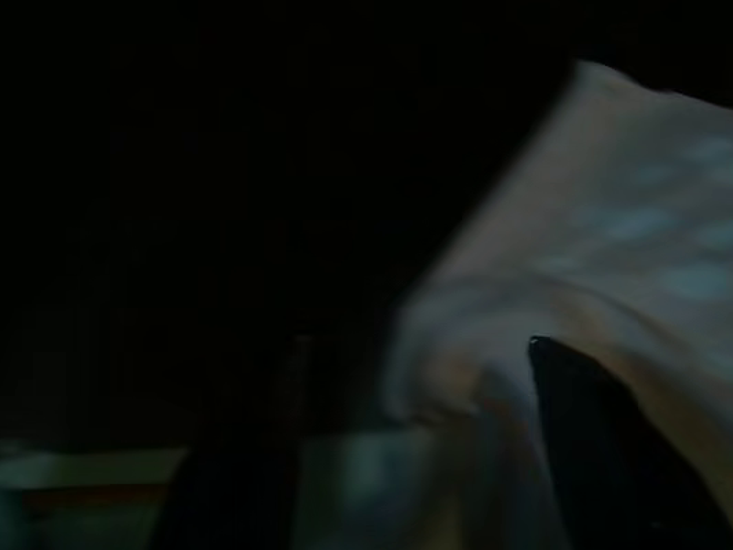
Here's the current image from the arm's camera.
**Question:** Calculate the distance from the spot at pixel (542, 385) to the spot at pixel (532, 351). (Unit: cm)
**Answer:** Roughly 1.3 centimetres.

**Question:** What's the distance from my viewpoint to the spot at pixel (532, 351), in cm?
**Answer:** Somewhere near 11.1 centimetres.

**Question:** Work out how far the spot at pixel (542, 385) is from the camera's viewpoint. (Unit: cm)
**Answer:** Estimated at 9.9 centimetres.

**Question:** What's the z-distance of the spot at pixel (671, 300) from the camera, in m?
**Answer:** I'd say 0.127 metres.

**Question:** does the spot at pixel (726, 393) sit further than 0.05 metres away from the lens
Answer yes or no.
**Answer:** Yes

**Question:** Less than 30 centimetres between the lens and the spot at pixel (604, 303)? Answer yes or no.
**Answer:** Yes

